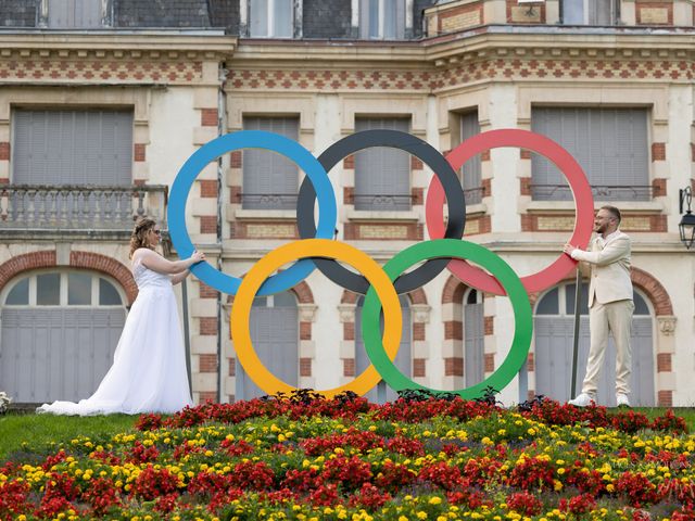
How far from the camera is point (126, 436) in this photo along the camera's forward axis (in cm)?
1409

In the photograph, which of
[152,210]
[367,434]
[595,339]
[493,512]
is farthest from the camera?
[152,210]

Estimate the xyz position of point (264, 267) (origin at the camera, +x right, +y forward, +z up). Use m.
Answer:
(-1.03, 18.09, -0.09)

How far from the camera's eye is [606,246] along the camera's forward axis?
56.1 ft

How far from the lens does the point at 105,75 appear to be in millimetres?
27766

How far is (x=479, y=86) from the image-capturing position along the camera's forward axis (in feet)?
90.3

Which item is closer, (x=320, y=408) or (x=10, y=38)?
(x=320, y=408)

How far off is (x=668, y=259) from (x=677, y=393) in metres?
2.49

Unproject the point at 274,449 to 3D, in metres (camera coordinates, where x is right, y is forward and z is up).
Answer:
(-0.67, 13.31, -1.73)

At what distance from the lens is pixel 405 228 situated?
1107 inches

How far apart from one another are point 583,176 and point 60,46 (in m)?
12.7

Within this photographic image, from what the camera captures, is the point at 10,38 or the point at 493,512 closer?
the point at 493,512

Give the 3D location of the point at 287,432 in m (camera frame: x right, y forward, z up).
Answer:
(-0.58, 14.02, -1.66)

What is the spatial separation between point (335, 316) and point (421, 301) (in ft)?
5.52

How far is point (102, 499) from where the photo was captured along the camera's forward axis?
11477 millimetres

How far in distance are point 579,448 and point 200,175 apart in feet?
50.5

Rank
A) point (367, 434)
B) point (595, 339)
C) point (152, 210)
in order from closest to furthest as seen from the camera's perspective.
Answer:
point (367, 434) < point (595, 339) < point (152, 210)

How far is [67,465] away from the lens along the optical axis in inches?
500

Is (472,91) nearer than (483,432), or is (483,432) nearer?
(483,432)

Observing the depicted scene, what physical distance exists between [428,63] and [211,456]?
54.4 feet

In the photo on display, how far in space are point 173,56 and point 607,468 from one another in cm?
1726

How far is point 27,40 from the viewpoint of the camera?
2736 centimetres

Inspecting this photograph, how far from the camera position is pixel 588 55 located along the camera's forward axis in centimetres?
2748
